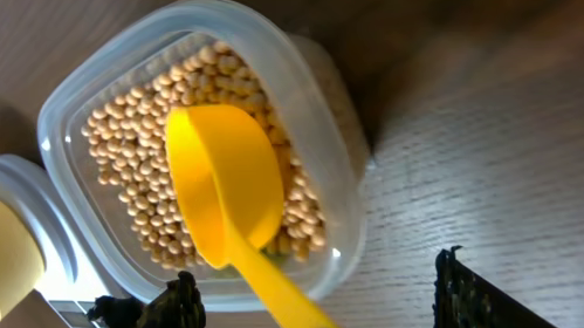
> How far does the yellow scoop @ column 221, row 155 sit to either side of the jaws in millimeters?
left 30 millimetres
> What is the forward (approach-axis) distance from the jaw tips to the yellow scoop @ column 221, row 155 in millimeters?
approximately 53 millimetres
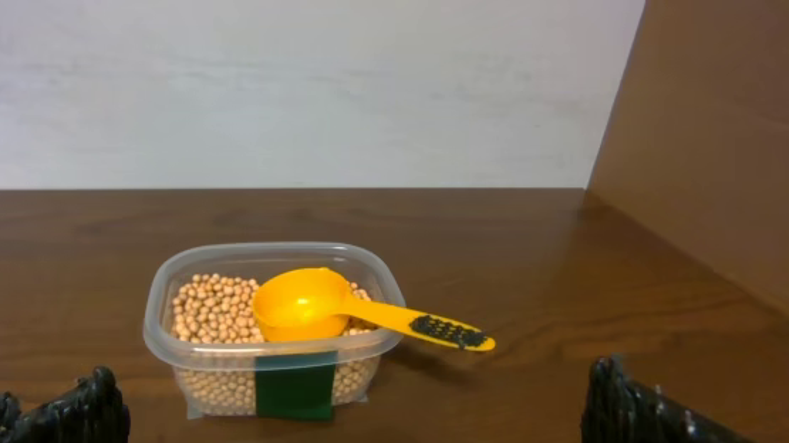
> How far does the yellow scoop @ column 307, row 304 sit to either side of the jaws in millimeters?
left 25 millimetres
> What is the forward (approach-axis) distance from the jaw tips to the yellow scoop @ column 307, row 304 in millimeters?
approximately 184 millimetres
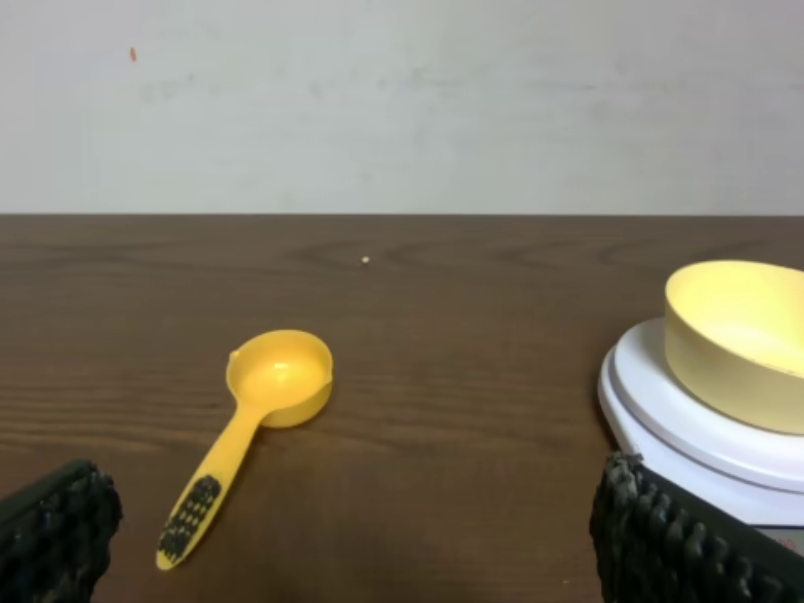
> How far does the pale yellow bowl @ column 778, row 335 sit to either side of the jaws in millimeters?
right 259 millimetres
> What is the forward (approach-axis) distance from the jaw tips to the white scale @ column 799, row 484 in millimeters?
approximately 124 millimetres
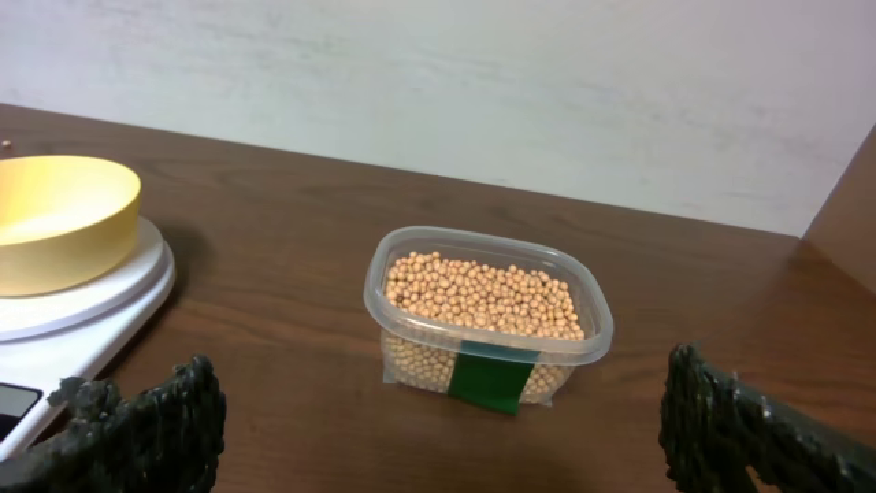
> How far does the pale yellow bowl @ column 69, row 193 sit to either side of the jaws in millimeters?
left 263 millimetres
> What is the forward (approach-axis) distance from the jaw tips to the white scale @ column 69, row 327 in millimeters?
approximately 149 millimetres
